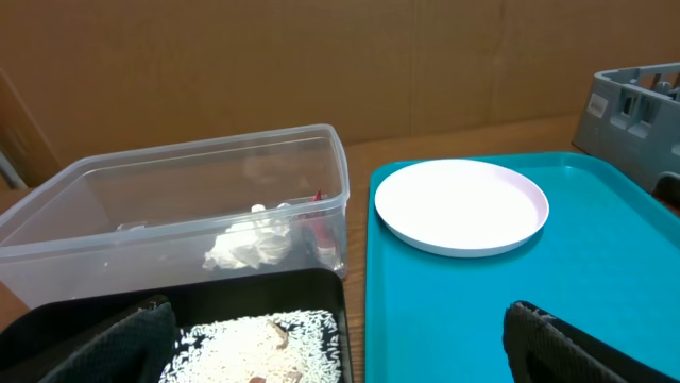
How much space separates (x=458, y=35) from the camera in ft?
1.767

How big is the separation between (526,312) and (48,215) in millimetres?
433

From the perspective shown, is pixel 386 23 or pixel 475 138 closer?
pixel 386 23

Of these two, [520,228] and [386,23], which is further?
[386,23]

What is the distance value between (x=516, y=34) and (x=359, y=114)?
0.916 ft

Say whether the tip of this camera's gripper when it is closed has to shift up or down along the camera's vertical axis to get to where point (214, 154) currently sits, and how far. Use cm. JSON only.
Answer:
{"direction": "up", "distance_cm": 8.0}

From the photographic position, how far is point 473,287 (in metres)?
0.306

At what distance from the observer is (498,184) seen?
423mm

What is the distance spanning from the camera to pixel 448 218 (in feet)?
1.274

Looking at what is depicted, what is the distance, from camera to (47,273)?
282 millimetres

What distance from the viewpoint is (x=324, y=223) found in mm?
281

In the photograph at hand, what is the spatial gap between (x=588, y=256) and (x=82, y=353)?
38.3 centimetres

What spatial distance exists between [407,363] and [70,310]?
0.274m

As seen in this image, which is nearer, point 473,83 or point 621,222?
point 621,222

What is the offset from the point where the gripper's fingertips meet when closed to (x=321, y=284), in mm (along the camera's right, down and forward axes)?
(-15, 43, 192)

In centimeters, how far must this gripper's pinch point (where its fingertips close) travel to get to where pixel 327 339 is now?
19.6

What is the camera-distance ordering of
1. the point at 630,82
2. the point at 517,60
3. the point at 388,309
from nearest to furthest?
the point at 388,309, the point at 630,82, the point at 517,60

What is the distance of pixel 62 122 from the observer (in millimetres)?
571

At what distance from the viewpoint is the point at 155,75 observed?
0.538 m

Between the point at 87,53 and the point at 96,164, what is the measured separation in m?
0.228

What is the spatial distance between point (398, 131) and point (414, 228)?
0.279 metres

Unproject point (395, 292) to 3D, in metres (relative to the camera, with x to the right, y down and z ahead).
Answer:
(0.049, 0.089, 0.311)

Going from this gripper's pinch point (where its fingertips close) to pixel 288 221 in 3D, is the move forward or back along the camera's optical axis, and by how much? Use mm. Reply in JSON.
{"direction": "forward", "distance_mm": 177}

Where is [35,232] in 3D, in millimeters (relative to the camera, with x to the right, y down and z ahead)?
(-296, 38, 331)

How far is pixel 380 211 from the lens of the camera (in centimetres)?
38.5

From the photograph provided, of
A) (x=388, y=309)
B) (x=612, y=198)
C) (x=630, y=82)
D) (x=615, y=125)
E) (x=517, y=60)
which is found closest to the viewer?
(x=388, y=309)

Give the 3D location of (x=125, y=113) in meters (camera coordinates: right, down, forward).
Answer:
(-0.357, -0.132, 0.568)
